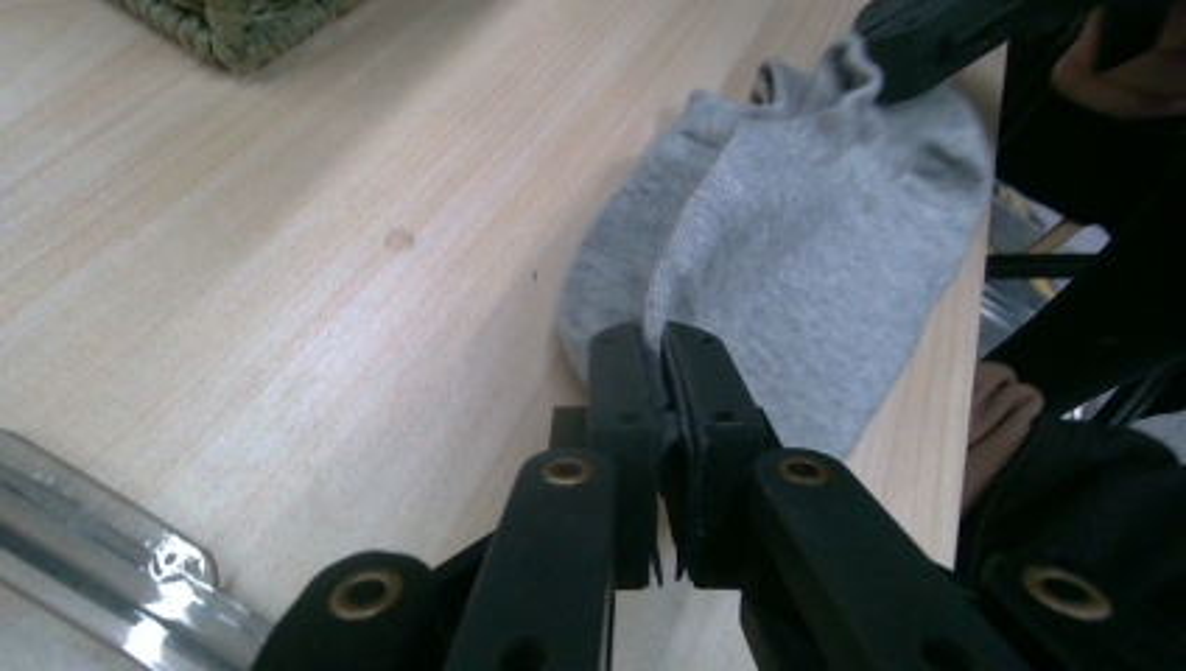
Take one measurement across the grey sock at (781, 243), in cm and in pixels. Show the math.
Real span ≈ 8.6 cm
Endpoints: (638, 162), (923, 323)
Apparent span = √((923 - 638)² + (323 - 162)²) = 327 px
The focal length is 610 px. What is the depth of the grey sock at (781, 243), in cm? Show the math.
Distance = focal length × real span / apparent span = 610 × 8.6 / 327 = 16.0 cm
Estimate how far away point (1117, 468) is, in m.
0.239
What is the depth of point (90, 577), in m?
0.089
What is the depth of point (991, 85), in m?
0.264
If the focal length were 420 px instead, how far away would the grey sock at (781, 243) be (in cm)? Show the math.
Distance = focal length × real span / apparent span = 420 × 8.6 / 327 = 11.0 cm
